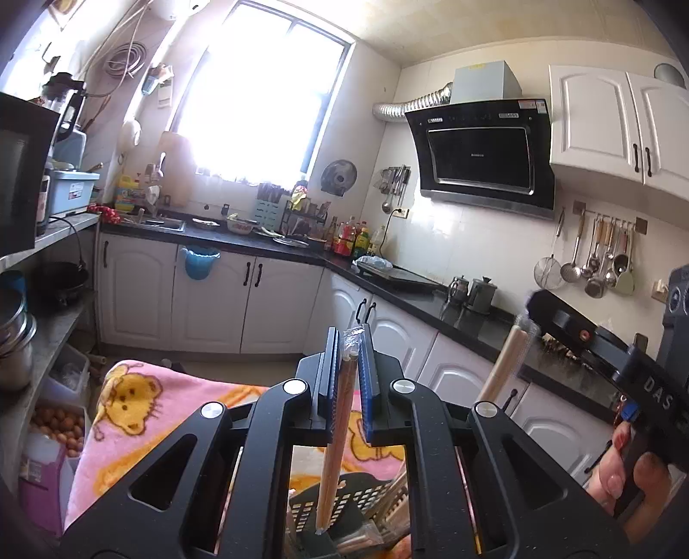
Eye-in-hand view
Range to point (300,329), in cm? A rough figure will do. Write numbers in words.
one hundred fifty-nine centimetres
Judging by depth only, is point (333,216) nearer to the viewer than the black perforated basket located at (345,495)?
nope
Is point (159,275) or is point (364,474) the farther one from the camera?
point (159,275)
Compare the depth of point (432,66) and point (480,361); which is closer to the camera?
point (480,361)
Measure point (432,66) to the black perforated basket located at (345,495), straight line. In cm, please. A rough figure will do. Write numbers in words.
two hundred sixty-four centimetres
depth of point (198,253)
In cm, please. A rough figure will do. Write numbers in words.
one hundred twelve centimetres
